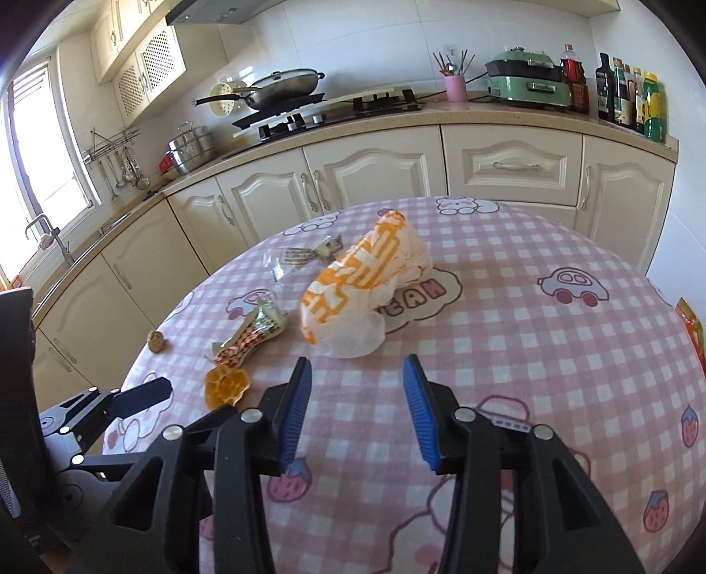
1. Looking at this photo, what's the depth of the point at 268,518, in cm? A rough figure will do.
about 11 centimeters
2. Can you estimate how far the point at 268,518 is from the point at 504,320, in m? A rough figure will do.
about 0.20 meters
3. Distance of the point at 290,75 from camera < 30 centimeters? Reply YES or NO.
NO
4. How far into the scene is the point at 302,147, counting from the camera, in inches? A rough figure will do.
about 28 inches
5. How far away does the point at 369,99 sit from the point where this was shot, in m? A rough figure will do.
about 0.82 meters
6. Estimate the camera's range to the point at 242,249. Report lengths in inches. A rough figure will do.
about 43 inches
